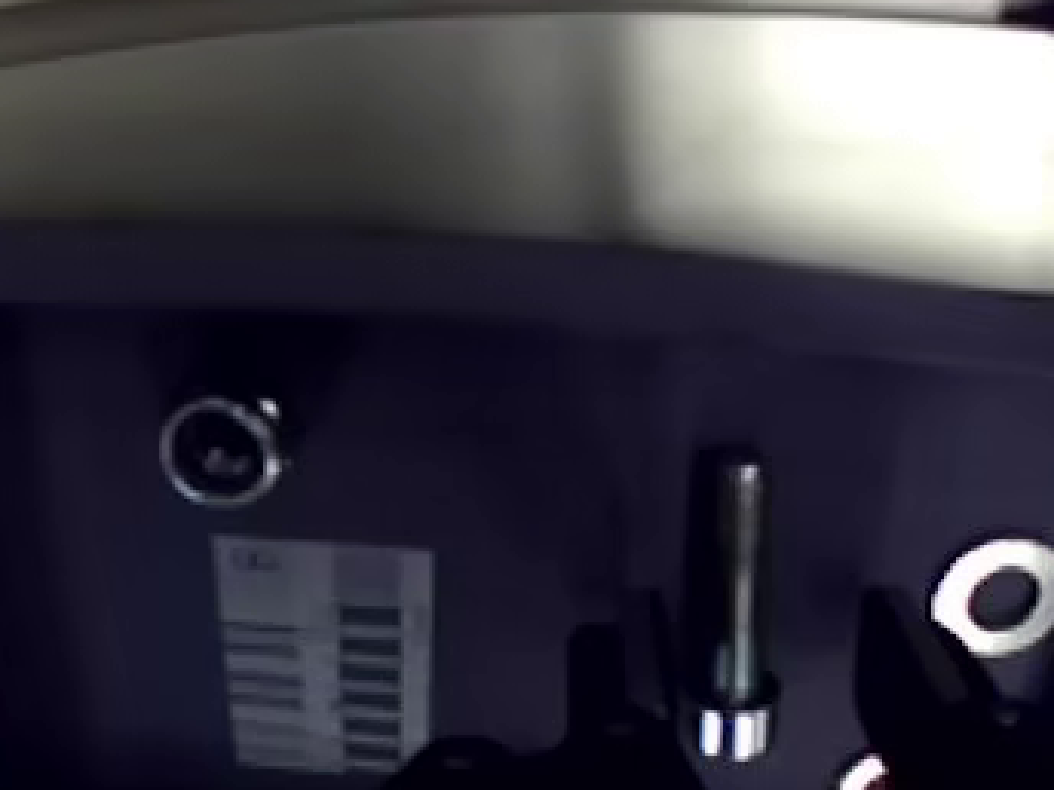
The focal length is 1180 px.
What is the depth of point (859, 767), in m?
0.206
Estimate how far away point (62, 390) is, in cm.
17.1
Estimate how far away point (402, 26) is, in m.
0.149
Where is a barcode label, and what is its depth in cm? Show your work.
Location: (326, 613)
Endpoints: (225, 653), (430, 653)
Size in the image = 430 - 225 = 205 px
Actual size ≈ 3.6 cm
Distance = focal length * actual size / size in the image = 1180 * 3.6 / 205 = 20.7 cm
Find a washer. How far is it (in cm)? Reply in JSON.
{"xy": [1012, 552], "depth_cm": 18.1}
